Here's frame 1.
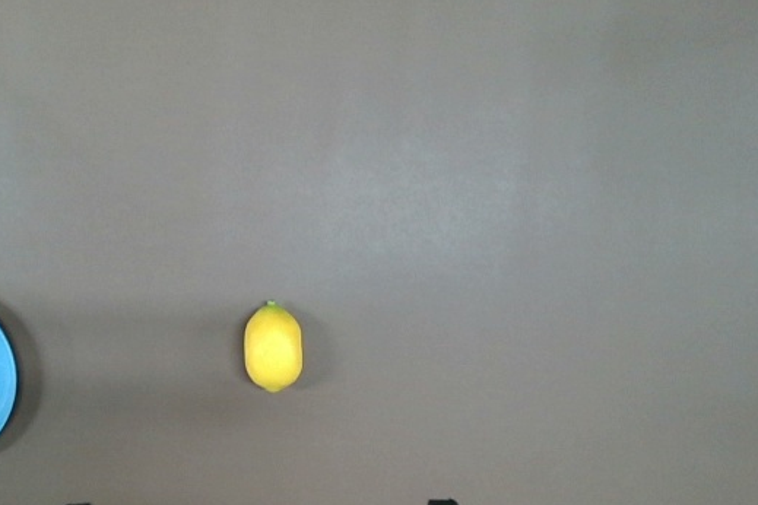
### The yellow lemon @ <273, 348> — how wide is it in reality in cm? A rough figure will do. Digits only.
6

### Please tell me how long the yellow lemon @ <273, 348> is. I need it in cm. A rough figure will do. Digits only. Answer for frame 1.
9

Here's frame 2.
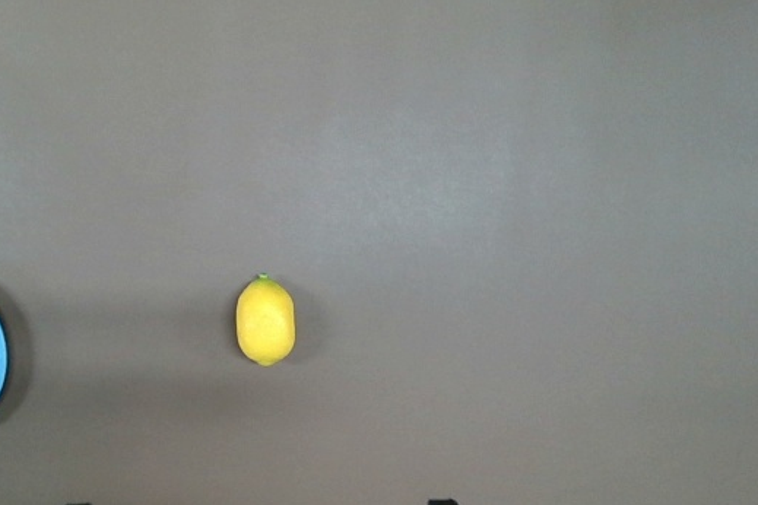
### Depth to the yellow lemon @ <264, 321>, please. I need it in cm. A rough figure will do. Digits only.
54

